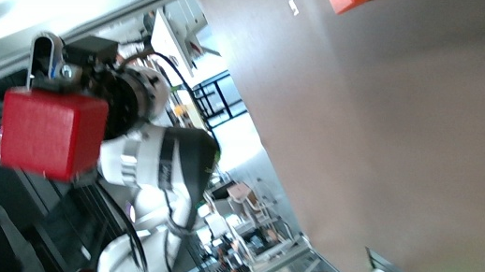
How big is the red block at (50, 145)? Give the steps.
Physical span ~ 5.4 cm
Opposite edges: (47, 177), (57, 93)
Apparent span = sqrt((57 - 47)**2 + (177 - 93)**2) = 85 px
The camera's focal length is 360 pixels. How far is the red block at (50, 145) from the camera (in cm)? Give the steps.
Depth = focal length * physical span / apparent span = 360 * 5.4 / 85 = 22.9 cm
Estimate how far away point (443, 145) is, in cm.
51.0
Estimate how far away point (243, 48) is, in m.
1.111
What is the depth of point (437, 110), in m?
0.490
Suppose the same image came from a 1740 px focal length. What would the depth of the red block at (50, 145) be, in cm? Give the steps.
Depth = focal length * physical span / apparent span = 1740 * 5.4 / 85 = 110.5 cm
